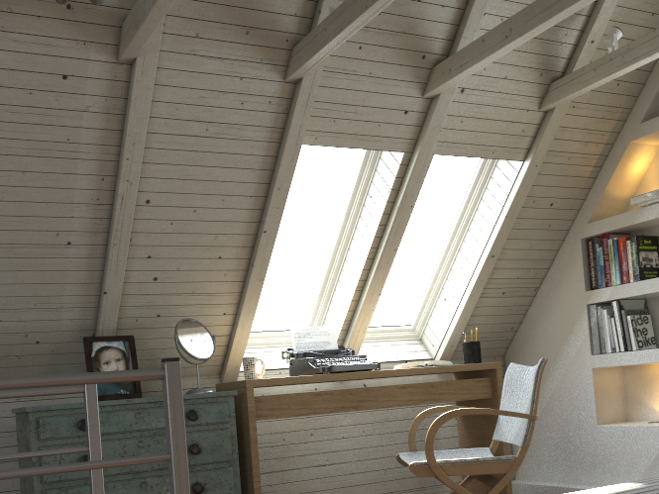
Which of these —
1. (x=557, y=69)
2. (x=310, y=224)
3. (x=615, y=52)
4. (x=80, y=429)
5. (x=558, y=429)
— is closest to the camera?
(x=80, y=429)

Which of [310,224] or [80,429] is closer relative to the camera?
[80,429]

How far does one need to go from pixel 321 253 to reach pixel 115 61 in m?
1.51

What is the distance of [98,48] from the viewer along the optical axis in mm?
2988

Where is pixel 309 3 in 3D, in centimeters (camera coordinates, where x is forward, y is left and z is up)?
(317, 6, 84)

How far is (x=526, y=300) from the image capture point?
4.63 metres

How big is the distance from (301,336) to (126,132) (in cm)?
137

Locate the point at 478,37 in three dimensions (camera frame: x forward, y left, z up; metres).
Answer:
(3.51, -0.58, 0.81)

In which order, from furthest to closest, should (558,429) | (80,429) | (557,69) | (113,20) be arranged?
1. (558,429)
2. (557,69)
3. (80,429)
4. (113,20)

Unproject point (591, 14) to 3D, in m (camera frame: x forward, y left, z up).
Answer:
(3.65, -1.07, 0.95)

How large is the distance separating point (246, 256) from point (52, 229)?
2.61 feet

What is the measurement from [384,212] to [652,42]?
1.28 m

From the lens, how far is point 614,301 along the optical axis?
4.13 metres

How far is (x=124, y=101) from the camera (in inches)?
123

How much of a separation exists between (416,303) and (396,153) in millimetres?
1175

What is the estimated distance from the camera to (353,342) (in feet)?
13.9

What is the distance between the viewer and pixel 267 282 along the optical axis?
4.21 metres

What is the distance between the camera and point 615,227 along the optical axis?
4.13m

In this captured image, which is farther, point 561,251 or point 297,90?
point 561,251

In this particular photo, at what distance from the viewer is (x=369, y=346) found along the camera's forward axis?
4567 millimetres

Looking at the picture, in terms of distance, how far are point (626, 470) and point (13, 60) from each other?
3.11m

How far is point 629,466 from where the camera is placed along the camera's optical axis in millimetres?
3984

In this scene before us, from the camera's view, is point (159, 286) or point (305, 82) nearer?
point (305, 82)
